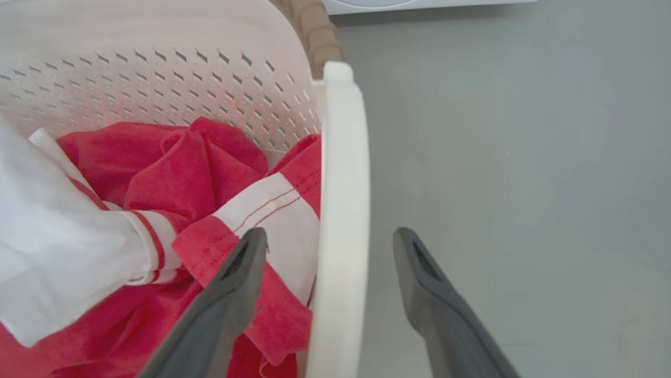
Operator: What's the depth to pixel x=32, y=221?
a) 125 mm
b) 30 mm
c) 257 mm
d) 61 mm
Robot: a)
Operator: What's the depth to pixel x=102, y=40?
a) 214 mm
b) 149 mm
Robot: b)
Operator: What's the depth to pixel x=178, y=267?
a) 143 mm
b) 92 mm
Robot: a)
Operator: What's the depth to pixel x=33, y=341?
a) 41 mm
b) 66 mm
c) 26 mm
d) 105 mm
Robot: d)
Operator: What's the depth to pixel x=64, y=73?
a) 84 mm
b) 234 mm
c) 118 mm
d) 166 mm
Robot: d)
Operator: What's the depth to pixel x=106, y=213?
a) 968 mm
b) 135 mm
c) 260 mm
d) 501 mm
Robot: b)
